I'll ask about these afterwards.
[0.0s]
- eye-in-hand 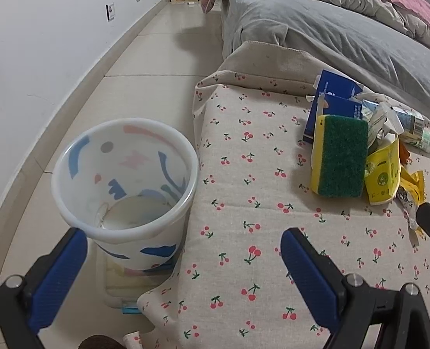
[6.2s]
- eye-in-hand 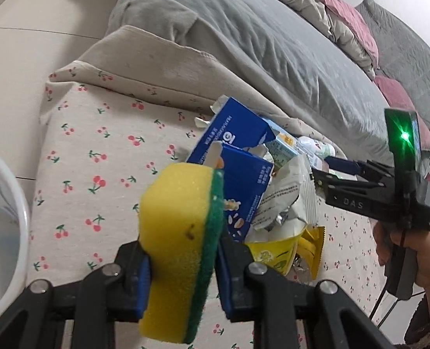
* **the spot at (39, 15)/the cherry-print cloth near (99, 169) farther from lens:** spot at (39, 15)
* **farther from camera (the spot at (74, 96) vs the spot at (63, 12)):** spot at (63, 12)
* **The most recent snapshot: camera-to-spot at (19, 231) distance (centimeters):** 14.7
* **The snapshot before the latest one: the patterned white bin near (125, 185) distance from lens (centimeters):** 42.3
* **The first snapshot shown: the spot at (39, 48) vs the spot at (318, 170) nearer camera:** spot at (318, 170)
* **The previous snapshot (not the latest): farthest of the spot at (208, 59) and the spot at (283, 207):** spot at (208, 59)
